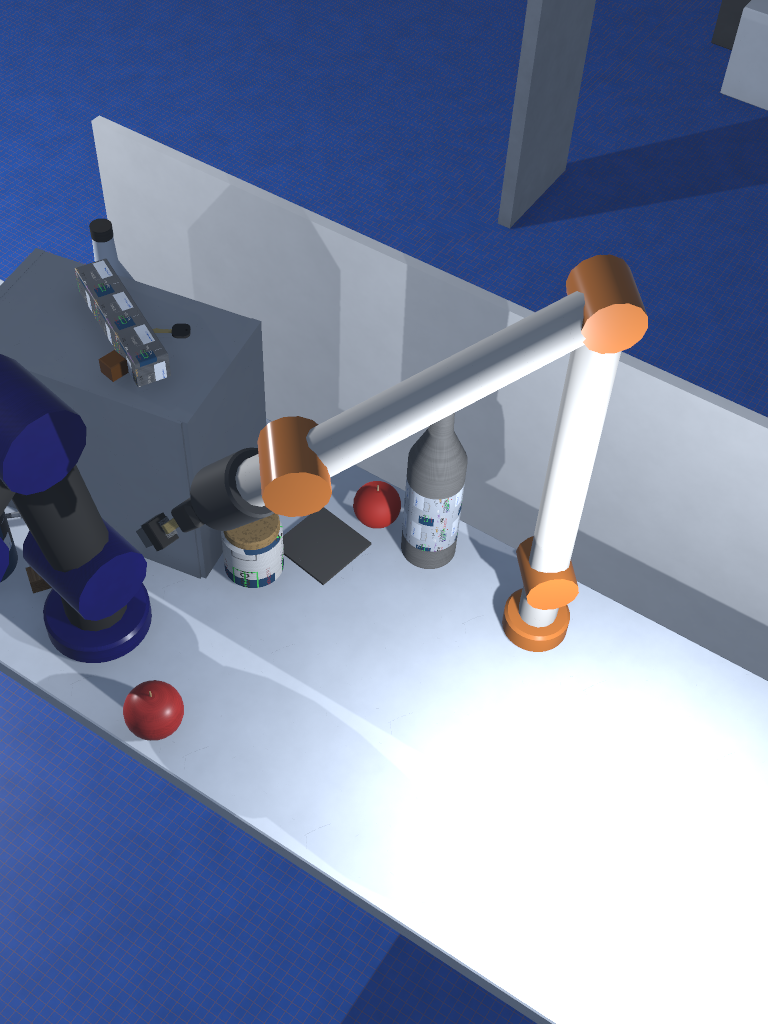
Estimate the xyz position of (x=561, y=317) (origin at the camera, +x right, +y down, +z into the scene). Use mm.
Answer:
(170, -186, 1204)

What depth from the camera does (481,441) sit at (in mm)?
2119

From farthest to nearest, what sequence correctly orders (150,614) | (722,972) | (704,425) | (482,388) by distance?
(704,425)
(150,614)
(722,972)
(482,388)

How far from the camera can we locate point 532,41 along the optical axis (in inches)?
116.38

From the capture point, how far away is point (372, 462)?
2338 millimetres

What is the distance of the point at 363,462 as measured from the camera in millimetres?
2354

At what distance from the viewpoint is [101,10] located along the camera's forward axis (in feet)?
13.076

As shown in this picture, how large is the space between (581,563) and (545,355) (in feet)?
3.354

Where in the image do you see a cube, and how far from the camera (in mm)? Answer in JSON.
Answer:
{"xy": [113, 365], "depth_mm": 1483}

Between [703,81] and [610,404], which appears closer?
[610,404]

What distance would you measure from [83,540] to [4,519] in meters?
0.234

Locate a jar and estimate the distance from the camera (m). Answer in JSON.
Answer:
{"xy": [254, 552], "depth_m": 1.629}

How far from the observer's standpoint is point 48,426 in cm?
126.9

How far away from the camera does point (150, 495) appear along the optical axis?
5.243 feet

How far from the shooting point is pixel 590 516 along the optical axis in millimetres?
2088

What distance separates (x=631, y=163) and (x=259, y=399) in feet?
7.450

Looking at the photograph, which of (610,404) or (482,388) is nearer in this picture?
(482,388)

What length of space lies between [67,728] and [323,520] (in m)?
0.902

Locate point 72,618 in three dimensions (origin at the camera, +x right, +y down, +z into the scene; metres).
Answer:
(-0.393, 0.134, 1.591)
